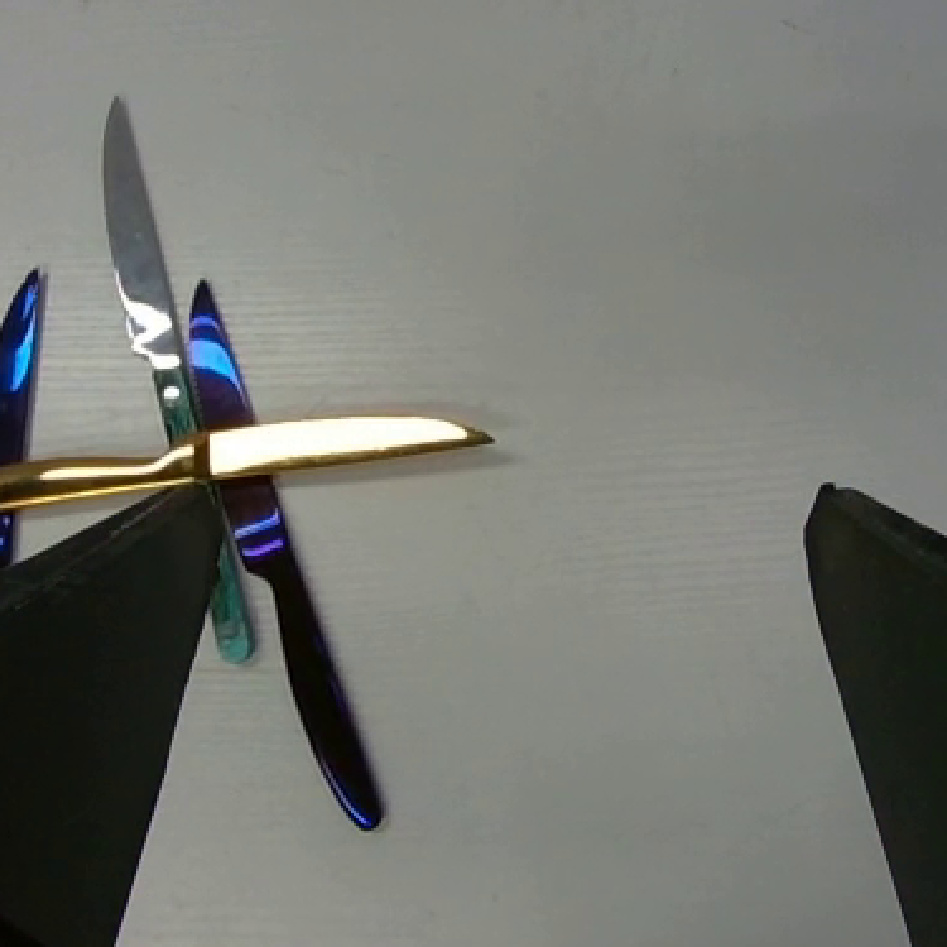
Query: If the arm adds an item to the left end of the row formed by the gold knife at (x=347, y=438) and the teal-handled knife at (x=135, y=241), which one does it go next to, the gold knife at (x=347, y=438) or the teal-handled knife at (x=135, y=241)?
Result: the teal-handled knife
Query: If the gripper were directly over the teal-handled knife at (x=135, y=241) but should be over the gold knife at (x=347, y=438), which way should it shift to correct the error, left or right?
Result: right
